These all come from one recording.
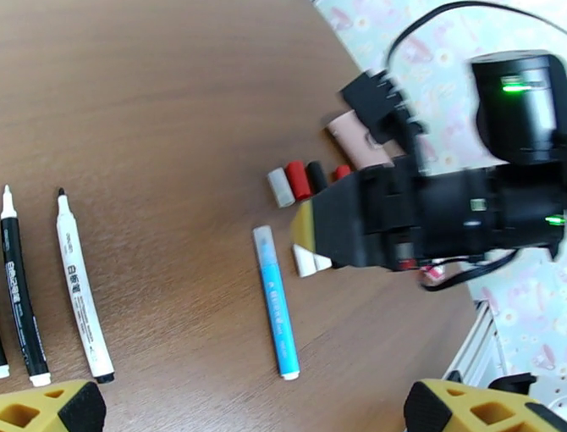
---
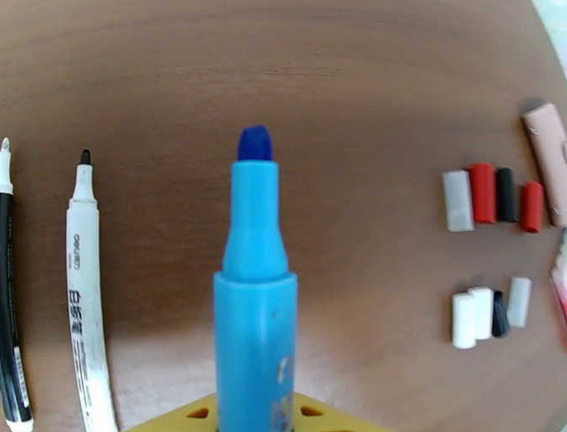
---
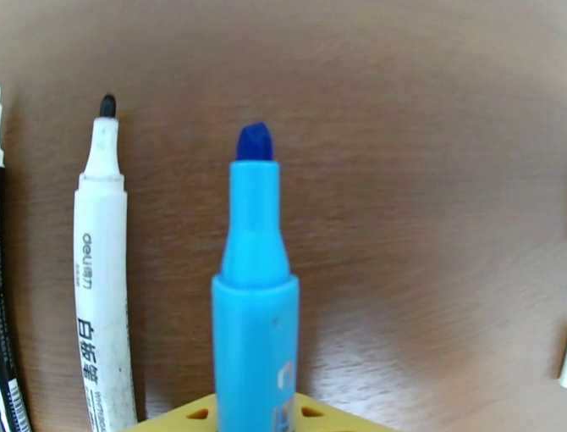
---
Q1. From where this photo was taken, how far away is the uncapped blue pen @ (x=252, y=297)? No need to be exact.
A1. about 2 inches

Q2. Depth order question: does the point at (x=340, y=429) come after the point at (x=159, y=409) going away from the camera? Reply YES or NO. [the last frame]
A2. NO

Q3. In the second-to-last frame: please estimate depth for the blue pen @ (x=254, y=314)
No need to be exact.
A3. about 2 inches

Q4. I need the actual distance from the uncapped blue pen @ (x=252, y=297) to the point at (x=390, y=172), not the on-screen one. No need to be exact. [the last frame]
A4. about 3 inches

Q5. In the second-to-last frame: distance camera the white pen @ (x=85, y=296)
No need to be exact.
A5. about 5 inches

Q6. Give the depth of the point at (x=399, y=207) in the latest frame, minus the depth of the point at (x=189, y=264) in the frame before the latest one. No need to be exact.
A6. -2 inches

